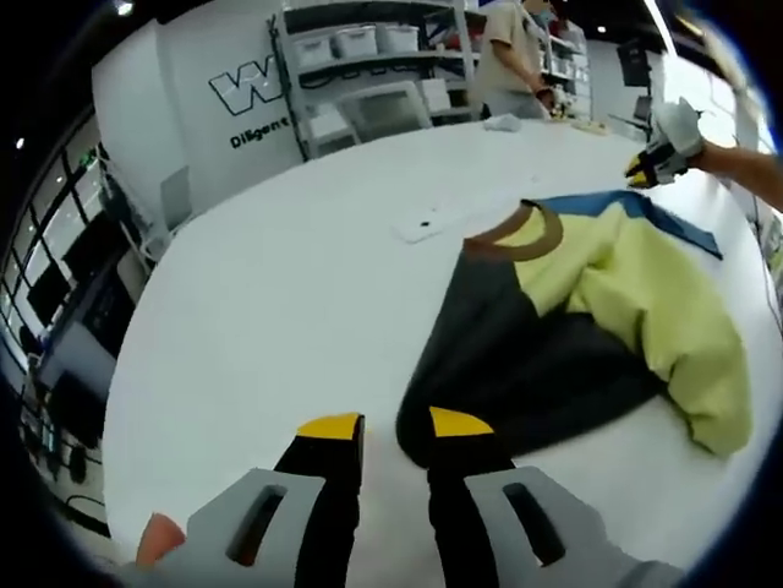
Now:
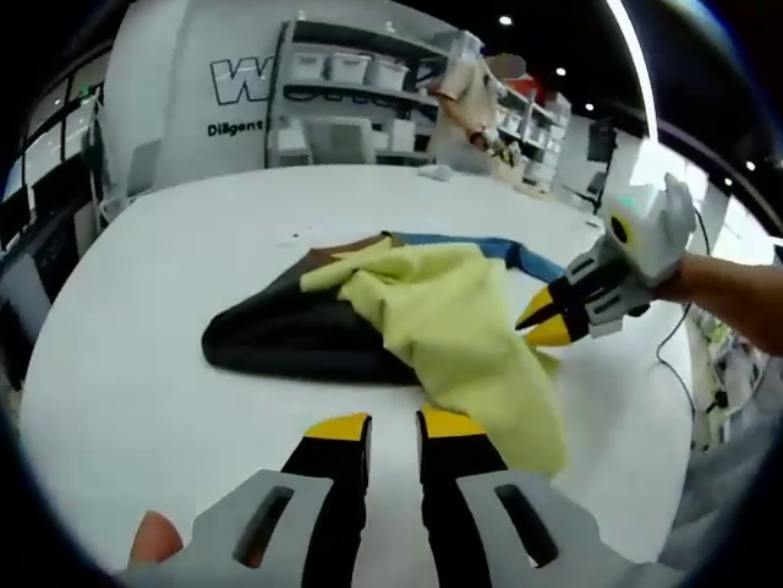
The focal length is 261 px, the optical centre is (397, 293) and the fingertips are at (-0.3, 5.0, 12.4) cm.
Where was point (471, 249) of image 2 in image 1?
[620, 211]
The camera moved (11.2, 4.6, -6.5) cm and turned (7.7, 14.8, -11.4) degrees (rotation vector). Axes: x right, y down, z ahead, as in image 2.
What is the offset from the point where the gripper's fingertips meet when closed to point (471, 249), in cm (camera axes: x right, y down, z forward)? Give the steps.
In image 1: (620, 211)
Lens distortion: too large to triangulate
Estimated depth ≈ 34.2 cm
Right of the camera ≈ 10.1 cm
Down from the camera ≈ -6.0 cm
From the fingertips = (right, down, depth) - fingertips = (10.1, -6.0, 34.2) - (-0.3, 5.0, 12.4) = (10.4, -11.0, 21.8) cm
Is that point where the fingertips would close? no
